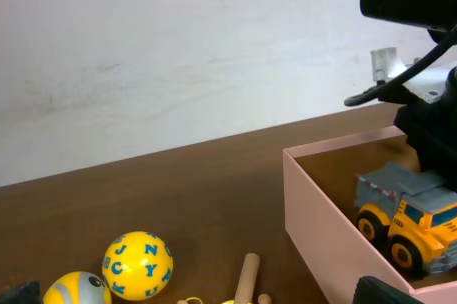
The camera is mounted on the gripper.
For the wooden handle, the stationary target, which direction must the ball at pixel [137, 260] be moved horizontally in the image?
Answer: right
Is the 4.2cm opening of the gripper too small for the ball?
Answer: Yes
